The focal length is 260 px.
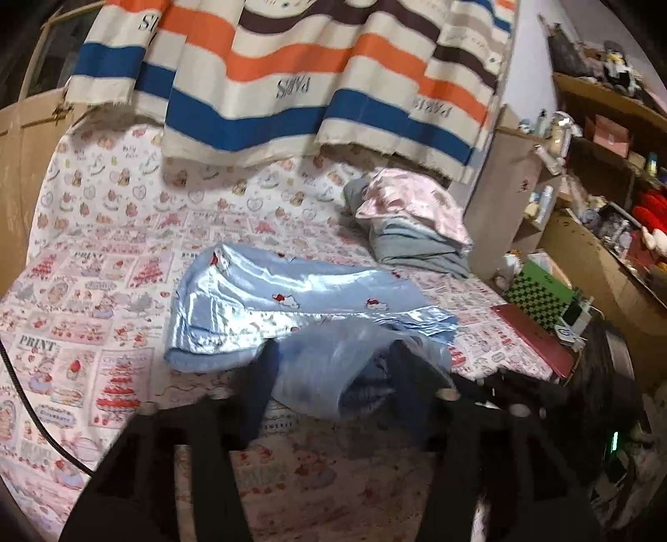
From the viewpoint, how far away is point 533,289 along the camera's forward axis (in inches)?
21.25

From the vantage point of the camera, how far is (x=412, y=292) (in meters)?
0.350

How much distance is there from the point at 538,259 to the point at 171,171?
2.953ft

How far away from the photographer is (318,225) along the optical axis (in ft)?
1.840

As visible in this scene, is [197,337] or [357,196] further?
[357,196]

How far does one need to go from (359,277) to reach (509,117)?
849mm

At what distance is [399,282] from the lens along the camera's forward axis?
362mm

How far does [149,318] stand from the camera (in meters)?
0.193

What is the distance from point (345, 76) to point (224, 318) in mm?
451

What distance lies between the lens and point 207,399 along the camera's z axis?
7.2 cm

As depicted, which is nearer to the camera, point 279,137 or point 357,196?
point 279,137

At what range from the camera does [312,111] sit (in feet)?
1.463

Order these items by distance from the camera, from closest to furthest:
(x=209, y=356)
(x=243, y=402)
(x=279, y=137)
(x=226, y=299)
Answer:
(x=243, y=402), (x=209, y=356), (x=226, y=299), (x=279, y=137)

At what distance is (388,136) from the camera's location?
488mm

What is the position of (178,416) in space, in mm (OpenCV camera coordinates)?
(-50, 44, 63)

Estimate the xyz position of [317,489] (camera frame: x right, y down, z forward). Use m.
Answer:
(-0.010, 0.140, 0.127)

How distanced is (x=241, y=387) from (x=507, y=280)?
819 mm
